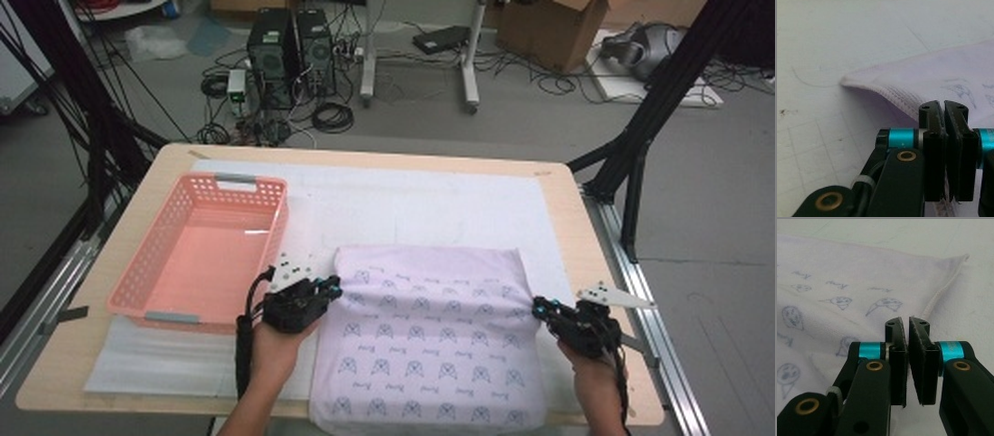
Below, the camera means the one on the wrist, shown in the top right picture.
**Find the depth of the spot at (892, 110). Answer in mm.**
About 198 millimetres

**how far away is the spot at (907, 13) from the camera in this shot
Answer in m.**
About 0.320 metres

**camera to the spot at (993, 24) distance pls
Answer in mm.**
About 327 millimetres

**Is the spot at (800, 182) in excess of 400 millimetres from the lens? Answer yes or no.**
No

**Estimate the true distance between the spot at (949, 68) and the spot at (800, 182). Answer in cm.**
About 17.6 centimetres

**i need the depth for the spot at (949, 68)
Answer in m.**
About 0.239 metres

